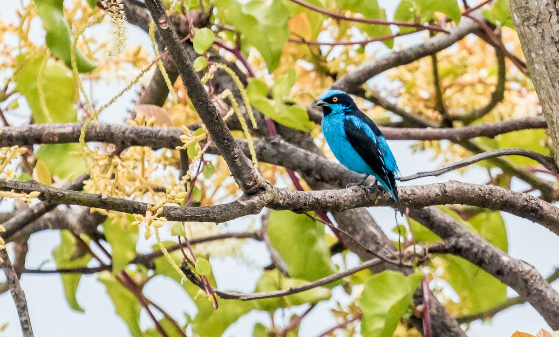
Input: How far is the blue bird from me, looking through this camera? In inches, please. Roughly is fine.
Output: The depth is 24 inches.
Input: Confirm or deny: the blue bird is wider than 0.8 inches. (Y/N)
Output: Y
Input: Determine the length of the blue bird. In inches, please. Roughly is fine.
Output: Probably 4 inches.
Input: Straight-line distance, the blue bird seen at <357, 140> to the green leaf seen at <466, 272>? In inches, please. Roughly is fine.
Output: roughly 5 inches
